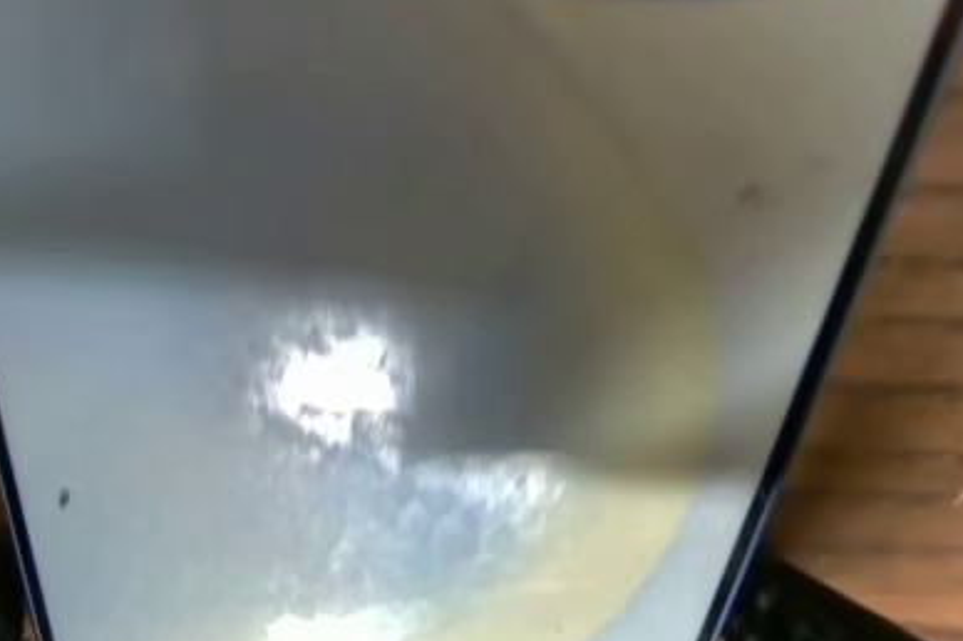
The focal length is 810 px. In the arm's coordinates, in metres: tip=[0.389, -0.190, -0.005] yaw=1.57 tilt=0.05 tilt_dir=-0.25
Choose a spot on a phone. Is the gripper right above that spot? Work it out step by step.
Phone: pixel (418, 140)
Going straight down, the gripper lands at: (381, 592)
Gap right in the picture ≈ 0.003 m
Gap up in the picture ≈ 0.055 m
Picture right, in the arm's axes = (cos(yaw), sin(yaw)) = (cos(1.57), sin(1.57)) = (0.001, 1.000)
Picture up, in the arm's axes = (-sin(yaw), cos(yaw)) = (-1.000, 0.001)
Move = gap right · picture right + gap up · picture up = 0.003 · (0.001, 1.000) + 0.055 · (-1.000, 0.001) = (-0.055, 0.003) m
Target = tip + move = (0.389, -0.190) + (-0.055, 0.003) = (0.334, -0.187) m
Distance to move = √((-0.055)² + 0.003²) = 0.055 m
Lined up (within 0.02 m)? 0.055 ≥ 0.02, so no
